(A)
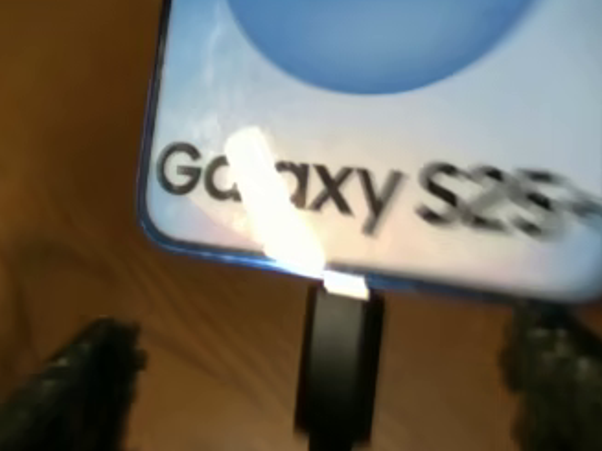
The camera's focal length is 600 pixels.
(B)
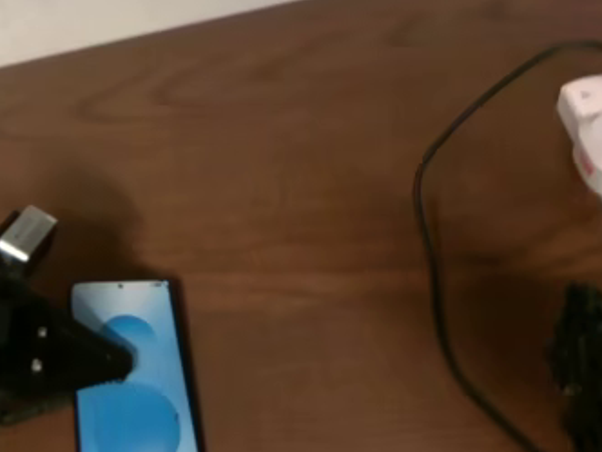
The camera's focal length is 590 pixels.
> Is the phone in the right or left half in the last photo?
left
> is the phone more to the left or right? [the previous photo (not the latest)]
right
